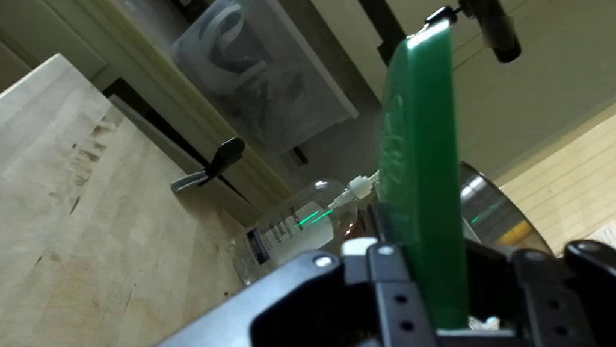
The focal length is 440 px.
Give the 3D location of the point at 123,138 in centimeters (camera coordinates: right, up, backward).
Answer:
(-25.1, 4.8, -60.6)

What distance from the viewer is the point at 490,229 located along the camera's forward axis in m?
0.713

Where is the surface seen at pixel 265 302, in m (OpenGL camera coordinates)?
(-0.010, -0.030, -0.102)

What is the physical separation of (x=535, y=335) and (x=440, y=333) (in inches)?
0.75

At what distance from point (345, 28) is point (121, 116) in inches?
30.36

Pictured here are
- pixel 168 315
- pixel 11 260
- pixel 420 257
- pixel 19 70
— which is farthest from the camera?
pixel 19 70

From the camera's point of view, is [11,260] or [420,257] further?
[11,260]

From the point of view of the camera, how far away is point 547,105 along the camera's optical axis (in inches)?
38.37

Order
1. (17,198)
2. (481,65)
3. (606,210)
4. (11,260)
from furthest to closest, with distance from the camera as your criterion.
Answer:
(606,210) → (481,65) → (17,198) → (11,260)

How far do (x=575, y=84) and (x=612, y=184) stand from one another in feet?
4.768

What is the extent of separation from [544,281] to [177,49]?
99.6 cm

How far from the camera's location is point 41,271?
0.363 meters

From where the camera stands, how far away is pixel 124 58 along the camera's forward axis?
3.040ft

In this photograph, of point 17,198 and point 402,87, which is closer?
point 402,87

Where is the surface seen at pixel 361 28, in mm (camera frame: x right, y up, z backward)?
(150, 402, -1236)

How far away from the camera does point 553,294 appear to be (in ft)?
0.324

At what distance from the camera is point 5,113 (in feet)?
1.432

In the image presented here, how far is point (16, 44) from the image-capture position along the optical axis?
889mm

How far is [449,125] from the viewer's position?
0.116 metres

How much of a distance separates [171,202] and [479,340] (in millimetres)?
566

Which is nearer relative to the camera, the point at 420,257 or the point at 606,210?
the point at 420,257

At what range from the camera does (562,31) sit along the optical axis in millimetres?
1093

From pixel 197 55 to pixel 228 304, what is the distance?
967 millimetres
